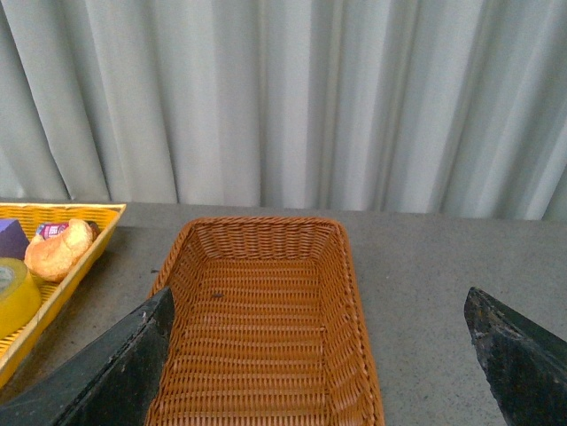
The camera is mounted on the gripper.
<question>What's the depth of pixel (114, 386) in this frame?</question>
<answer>Around 0.07 m.</answer>
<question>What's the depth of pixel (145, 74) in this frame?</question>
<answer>Around 0.59 m.</answer>
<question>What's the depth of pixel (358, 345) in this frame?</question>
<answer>Around 0.35 m.</answer>
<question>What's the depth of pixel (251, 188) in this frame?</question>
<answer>Around 0.72 m.</answer>
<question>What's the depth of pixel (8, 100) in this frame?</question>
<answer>Around 0.61 m.</answer>
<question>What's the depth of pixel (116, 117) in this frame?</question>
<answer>Around 0.62 m.</answer>
